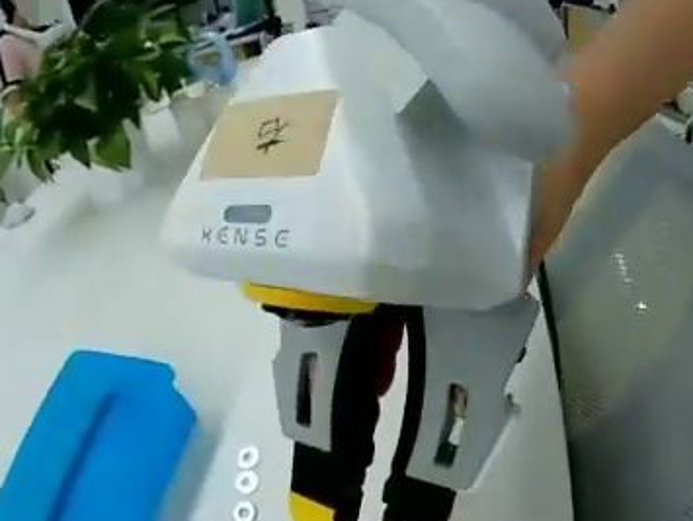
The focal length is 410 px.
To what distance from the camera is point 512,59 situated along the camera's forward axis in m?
0.047

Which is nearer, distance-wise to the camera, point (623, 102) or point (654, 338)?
point (623, 102)

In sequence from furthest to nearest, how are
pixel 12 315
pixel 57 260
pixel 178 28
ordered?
pixel 178 28, pixel 57 260, pixel 12 315

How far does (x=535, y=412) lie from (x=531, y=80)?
0.789 ft

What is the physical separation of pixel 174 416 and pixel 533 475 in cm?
23.4

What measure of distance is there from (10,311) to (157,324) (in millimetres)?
340

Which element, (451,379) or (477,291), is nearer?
(477,291)

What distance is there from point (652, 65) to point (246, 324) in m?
0.337

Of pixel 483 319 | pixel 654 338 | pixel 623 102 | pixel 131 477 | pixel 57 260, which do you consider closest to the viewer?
pixel 483 319

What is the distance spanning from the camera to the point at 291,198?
0.194ft

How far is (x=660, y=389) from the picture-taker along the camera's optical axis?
0.605 ft

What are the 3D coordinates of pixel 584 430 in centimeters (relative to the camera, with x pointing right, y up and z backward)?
(15.6, -10.5, -21.9)

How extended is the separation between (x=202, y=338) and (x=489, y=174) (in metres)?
0.321

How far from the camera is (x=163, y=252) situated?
18.33 inches

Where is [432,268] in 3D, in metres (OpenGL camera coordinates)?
(0.013, -0.001, -0.061)

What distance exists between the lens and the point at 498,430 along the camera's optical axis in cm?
10.3

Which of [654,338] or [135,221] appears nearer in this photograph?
[654,338]

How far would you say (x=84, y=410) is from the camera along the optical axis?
0.900 ft

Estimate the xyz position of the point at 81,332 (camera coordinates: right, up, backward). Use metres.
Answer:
(-0.295, -0.066, -0.384)

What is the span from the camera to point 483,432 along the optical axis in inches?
4.15

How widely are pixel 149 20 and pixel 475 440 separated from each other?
0.700 m

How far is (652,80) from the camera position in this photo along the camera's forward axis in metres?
0.137

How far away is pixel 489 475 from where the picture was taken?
0.681 feet
